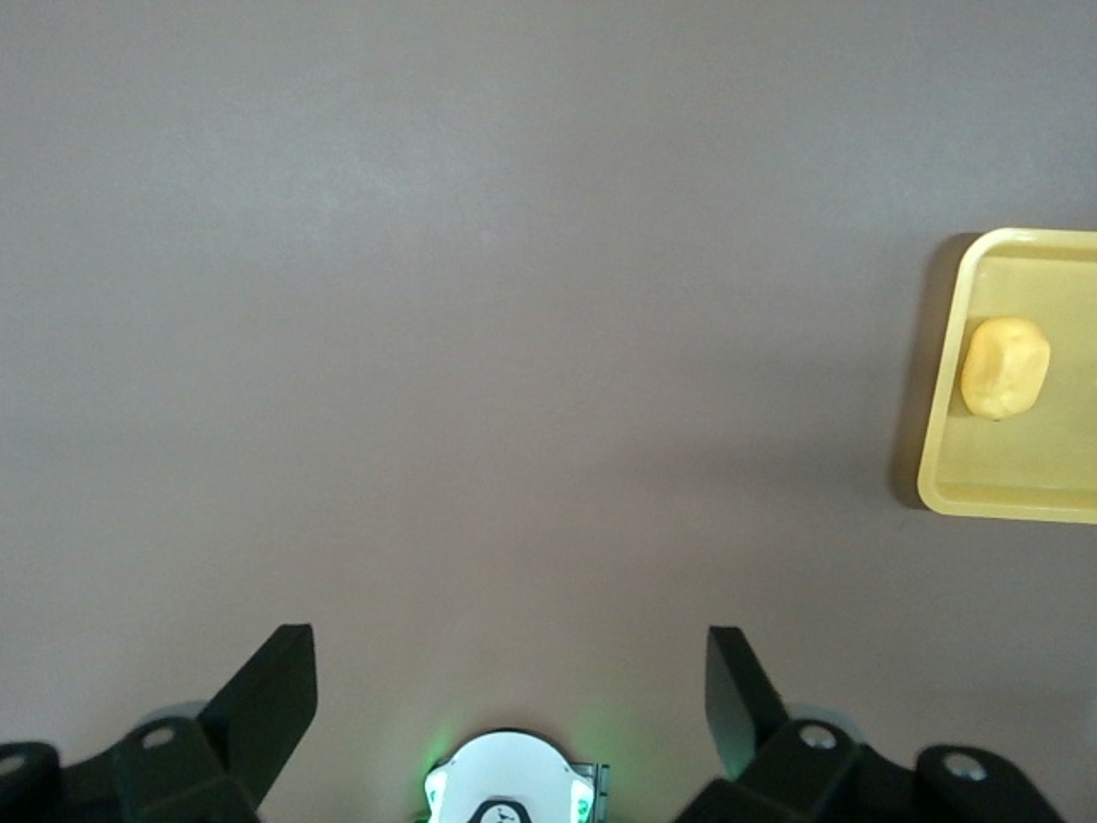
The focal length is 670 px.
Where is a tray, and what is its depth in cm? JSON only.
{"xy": [1025, 467], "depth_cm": 62.3}
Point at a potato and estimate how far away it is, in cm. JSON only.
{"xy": [1007, 360], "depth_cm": 56.4}
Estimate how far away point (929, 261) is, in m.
0.585
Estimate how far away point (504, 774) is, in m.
0.700
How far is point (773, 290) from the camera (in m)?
0.599
